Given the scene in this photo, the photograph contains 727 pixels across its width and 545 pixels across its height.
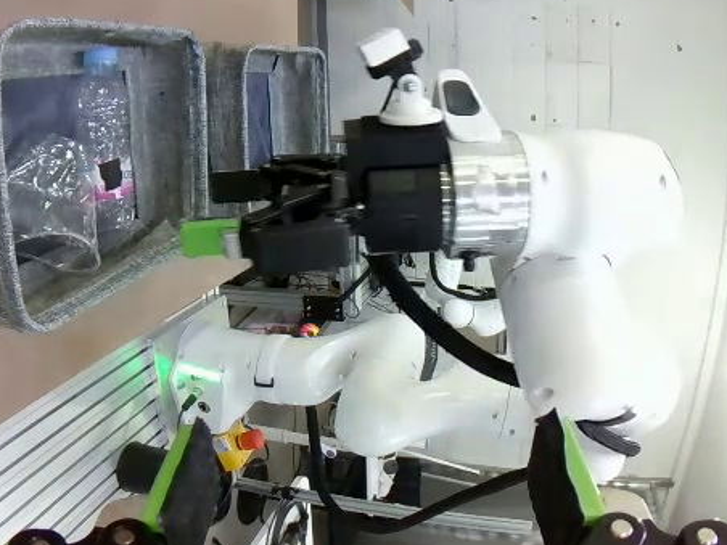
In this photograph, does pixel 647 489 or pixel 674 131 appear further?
pixel 647 489

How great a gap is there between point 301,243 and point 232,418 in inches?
27.19

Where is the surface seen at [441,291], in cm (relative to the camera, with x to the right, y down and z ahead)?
(25.2, 6.2, 187.1)

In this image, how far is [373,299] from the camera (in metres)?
2.24

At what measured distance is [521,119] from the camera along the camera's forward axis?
134.40 inches

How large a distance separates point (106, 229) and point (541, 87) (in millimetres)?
3283

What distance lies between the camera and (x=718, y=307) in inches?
126.26

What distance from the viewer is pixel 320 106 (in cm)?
90.7

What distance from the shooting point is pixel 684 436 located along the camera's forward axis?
3.50 metres

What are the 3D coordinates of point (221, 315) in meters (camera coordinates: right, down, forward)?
(-0.261, 0.080, 1.048)

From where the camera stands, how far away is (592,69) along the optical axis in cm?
321.6

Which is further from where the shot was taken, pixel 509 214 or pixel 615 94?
pixel 615 94

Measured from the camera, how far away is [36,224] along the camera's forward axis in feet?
1.38

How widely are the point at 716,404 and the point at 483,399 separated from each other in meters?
3.12

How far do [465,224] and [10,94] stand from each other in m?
0.37

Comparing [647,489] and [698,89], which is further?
[647,489]

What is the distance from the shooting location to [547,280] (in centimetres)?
39.2

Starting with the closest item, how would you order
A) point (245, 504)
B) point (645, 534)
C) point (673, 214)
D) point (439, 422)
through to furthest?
point (645, 534), point (673, 214), point (439, 422), point (245, 504)

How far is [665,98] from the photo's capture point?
311.2 cm

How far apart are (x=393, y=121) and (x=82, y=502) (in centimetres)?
68.9

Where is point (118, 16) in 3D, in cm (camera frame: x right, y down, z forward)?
(-25.0, -26.5, 52.5)

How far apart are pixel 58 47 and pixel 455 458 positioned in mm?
3849

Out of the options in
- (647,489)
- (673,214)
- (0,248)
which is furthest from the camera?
(647,489)
